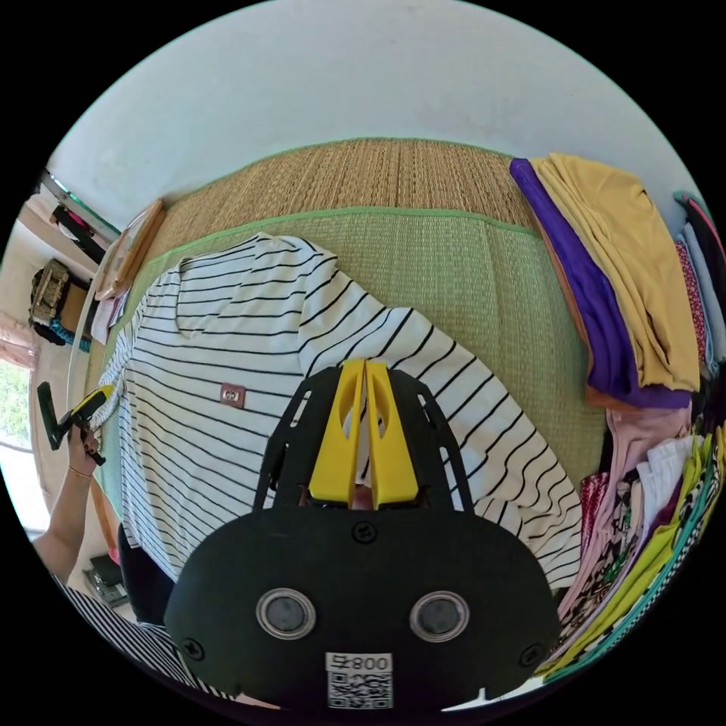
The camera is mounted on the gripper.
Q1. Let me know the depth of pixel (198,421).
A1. 22.3cm from the camera.

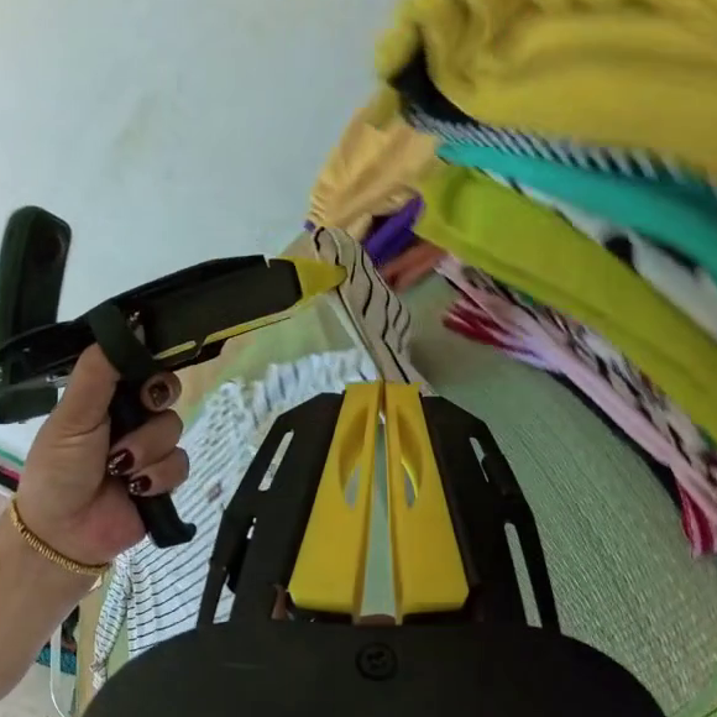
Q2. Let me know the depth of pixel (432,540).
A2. 6.4cm from the camera.

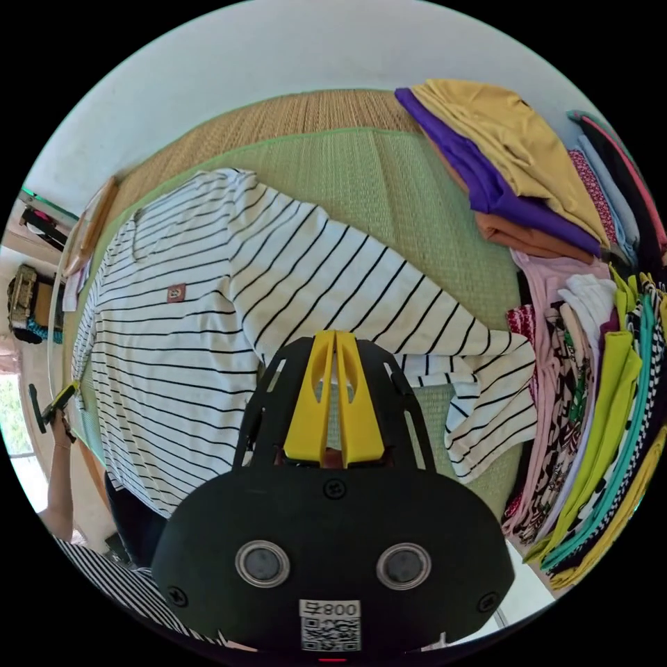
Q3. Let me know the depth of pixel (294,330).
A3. 19.3cm from the camera.

